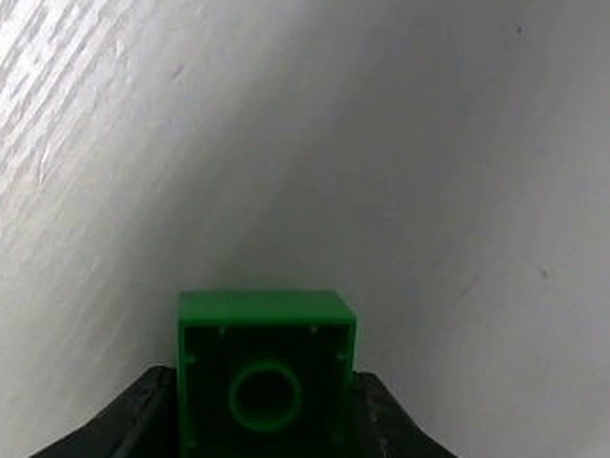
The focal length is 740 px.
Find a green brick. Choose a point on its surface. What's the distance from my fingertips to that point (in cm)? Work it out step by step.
Where the fingertips would meet: at (264, 388), depth ≈ 14.9 cm
Green brick: at (264, 355), depth ≈ 13.5 cm
Ahead = object depth - fingertip depth = 13.5 - 14.9 = -1.4 cm
Right of the fingertips ≈ 0.1 cm
Down from the fingertips ≈ -0.8 cm
Total distance = √(ahead² + right² + down²) = √((-1.4)² + 0.1² + (-0.8)²) = 1.6 cm
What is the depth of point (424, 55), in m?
0.143
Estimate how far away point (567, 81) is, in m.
0.150
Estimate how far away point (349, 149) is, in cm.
14.6
